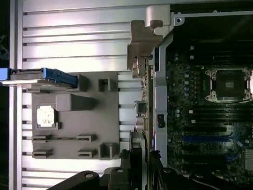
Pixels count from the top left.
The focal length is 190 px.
Q1. If I drew a straight line from pixel [11, 146] to the gpu at [140, 107], how long would it be? In mm, please. Digits only.
A1. 460

Q2. distance from camera to the gpu at [140, 107]? In mm, please. Digits only.
A2. 157

Q3. Give an estimate of the distance between pixel [166, 64] and pixel [250, 46]. In mm, please. Digits only.
A3. 182

Q4. I need to know which of pixel [166, 64] and pixel [185, 15] is farther from the camera.
A4. pixel [166, 64]

Q5. Could you figure out which of pixel [1, 30] and pixel [11, 146] is farther away?
A5. pixel [1, 30]

Q6. I'd like the distance from the camera to pixel [177, 111]. In mm, please. Digits only.
A6. 400

